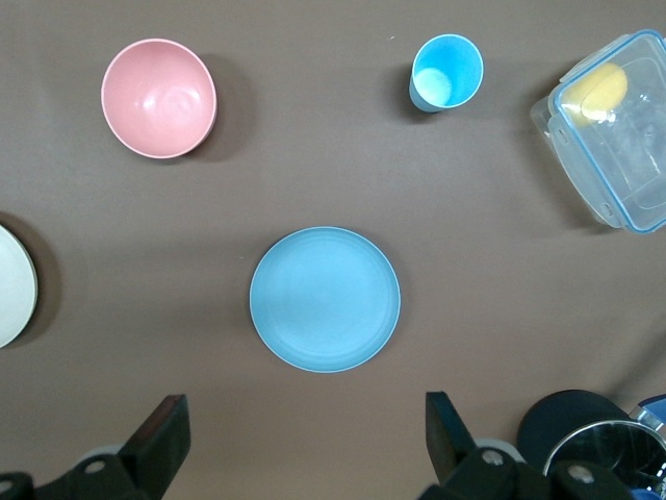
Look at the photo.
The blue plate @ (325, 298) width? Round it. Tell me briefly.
The real-world width of the blue plate @ (325, 298) is close to 21cm.
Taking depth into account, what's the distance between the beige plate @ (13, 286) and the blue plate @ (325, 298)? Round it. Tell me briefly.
Between the beige plate @ (13, 286) and the blue plate @ (325, 298), the distance is 42cm.
